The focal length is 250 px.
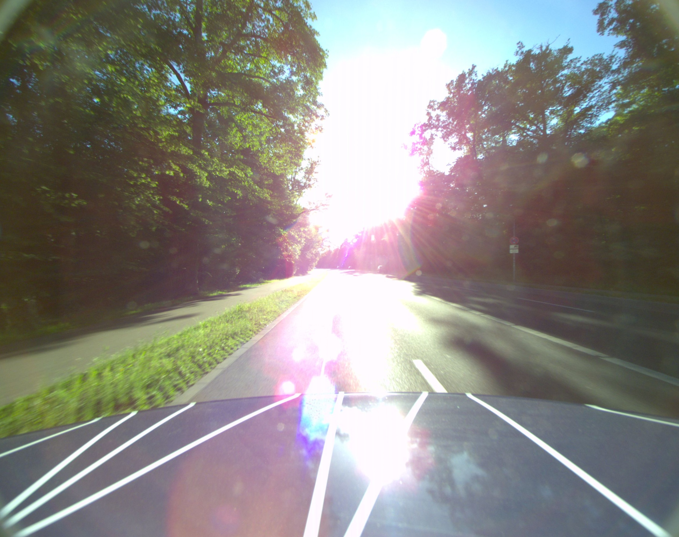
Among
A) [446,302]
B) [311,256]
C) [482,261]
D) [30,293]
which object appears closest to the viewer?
[30,293]

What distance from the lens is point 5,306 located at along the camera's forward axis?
5.97 meters

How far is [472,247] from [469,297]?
20.6 metres

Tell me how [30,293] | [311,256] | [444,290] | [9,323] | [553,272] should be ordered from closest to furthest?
[9,323] → [30,293] → [444,290] → [553,272] → [311,256]

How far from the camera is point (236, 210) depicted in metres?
23.6

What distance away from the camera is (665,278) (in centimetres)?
1200

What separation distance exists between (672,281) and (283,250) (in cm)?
2782

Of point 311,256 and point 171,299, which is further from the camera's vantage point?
point 311,256

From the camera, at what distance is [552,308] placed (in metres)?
8.26

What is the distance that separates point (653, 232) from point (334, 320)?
18017mm

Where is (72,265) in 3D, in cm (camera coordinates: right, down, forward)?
(-695, -8, 653)

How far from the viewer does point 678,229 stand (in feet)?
43.3

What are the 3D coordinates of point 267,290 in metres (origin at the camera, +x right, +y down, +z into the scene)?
(-5.22, 1.55, 17.97)

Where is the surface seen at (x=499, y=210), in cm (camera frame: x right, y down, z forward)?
(1204, -438, 1845)

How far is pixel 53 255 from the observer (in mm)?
7709

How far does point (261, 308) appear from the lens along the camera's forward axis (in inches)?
353

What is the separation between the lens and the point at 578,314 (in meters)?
7.32

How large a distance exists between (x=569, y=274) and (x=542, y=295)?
10.4 metres

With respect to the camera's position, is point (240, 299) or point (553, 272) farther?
point (553, 272)

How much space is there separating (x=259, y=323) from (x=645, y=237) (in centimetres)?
1997

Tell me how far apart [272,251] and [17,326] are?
2279cm

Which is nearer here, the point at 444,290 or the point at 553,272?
the point at 444,290

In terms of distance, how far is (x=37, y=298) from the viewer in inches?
297
